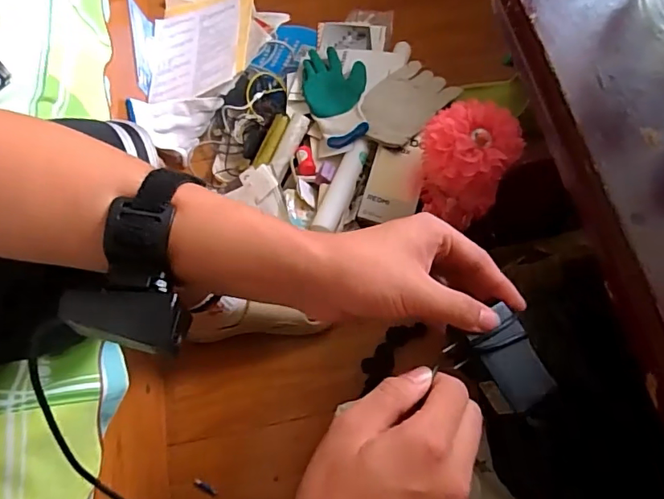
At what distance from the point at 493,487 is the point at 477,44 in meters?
0.867

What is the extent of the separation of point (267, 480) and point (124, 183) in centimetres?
63.8

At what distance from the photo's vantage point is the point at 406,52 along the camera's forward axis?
0.975 metres

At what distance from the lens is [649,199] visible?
1.573 ft

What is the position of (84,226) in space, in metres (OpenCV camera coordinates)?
(-0.144, -0.014, 0.288)

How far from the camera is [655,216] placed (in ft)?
1.582

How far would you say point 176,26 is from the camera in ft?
3.599

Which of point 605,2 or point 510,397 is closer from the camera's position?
point 510,397

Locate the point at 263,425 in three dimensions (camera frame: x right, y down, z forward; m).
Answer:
(-0.110, 0.281, 0.806)

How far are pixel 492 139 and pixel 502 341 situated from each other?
0.453m

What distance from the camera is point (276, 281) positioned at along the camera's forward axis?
295mm

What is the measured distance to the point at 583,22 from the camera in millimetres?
430

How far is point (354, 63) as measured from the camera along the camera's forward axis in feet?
3.062

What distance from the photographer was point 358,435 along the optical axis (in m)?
0.275

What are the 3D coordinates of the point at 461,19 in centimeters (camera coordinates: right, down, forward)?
(29.2, -51.7, 106.1)

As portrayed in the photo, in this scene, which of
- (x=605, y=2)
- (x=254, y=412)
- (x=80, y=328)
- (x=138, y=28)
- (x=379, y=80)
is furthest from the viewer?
(x=138, y=28)

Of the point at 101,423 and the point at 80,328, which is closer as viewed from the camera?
the point at 80,328

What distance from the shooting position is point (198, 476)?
0.789 meters

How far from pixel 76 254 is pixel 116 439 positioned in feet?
1.494

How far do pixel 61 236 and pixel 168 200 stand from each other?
0.066m

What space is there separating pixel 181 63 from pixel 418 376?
0.955m

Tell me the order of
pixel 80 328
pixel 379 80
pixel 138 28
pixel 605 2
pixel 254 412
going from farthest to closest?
pixel 138 28
pixel 379 80
pixel 254 412
pixel 605 2
pixel 80 328

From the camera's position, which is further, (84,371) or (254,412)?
(254,412)
